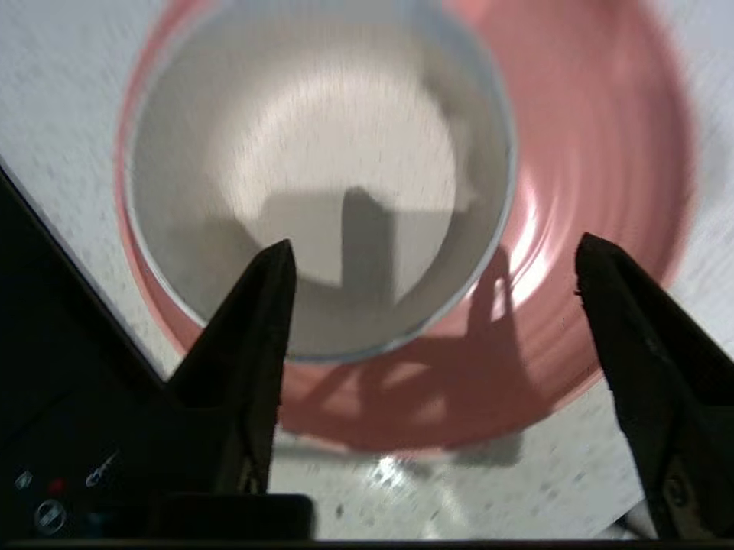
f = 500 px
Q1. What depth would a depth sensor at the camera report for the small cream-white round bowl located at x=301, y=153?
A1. 198 mm

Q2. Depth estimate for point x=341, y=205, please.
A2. 196 mm

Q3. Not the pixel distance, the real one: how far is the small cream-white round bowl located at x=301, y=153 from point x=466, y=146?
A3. 65 mm

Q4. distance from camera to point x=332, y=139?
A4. 196 mm

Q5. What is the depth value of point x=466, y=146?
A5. 183 mm

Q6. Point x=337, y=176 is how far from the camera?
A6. 196 mm

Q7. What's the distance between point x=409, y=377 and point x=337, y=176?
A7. 84 mm

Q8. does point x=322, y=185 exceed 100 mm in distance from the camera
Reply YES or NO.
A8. YES

